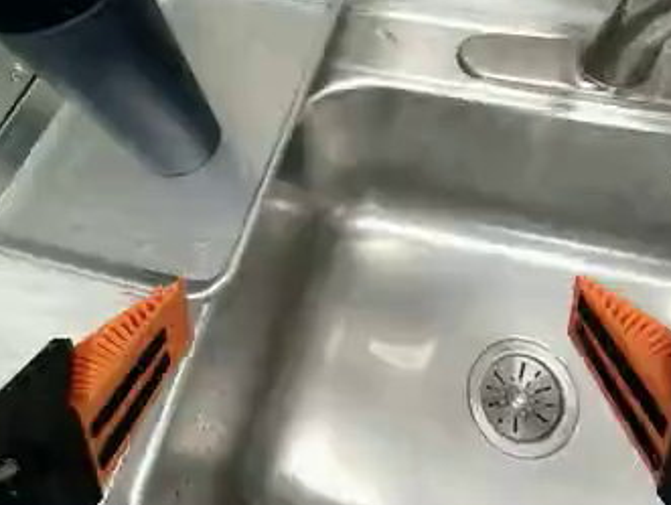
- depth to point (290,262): 0.489 m.
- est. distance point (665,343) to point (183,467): 0.319 m.
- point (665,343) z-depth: 0.134 m.
